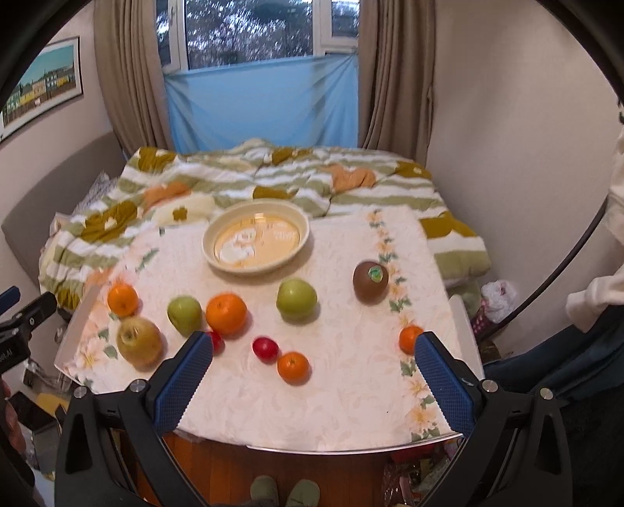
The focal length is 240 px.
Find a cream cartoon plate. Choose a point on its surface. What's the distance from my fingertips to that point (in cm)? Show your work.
Where the fingertips would meet: at (314, 332), depth ~ 12.9 cm
Cream cartoon plate: at (256, 236), depth ~ 44.6 cm
Forward = object depth - fingertip depth = 44.6 - 12.9 = 31.7 cm
Right of the fingertips ~ -10.7 cm
Down from the fingertips ~ -9.3 cm
Distance = sqrt(forward**2 + right**2 + down**2) = sqrt(31.7**2 + (-10.7)**2 + (-9.3)**2) = 34.7 cm
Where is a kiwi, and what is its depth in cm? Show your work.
Location: (369, 275)
Edge pixels: (364, 302), (374, 261)
Size in pixels = sqrt((374 - 364)**2 + (302 - 261)**2) = 42 px
Real size ~ 6.0 cm
Distance = focal length * real size / size in pixels = 240 * 6.0 / 42 = 34.3 cm
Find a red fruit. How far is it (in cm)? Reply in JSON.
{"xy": [267, 351], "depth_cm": 27.5}
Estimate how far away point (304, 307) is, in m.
0.30
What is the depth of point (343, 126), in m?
1.42
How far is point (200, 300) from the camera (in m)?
0.35
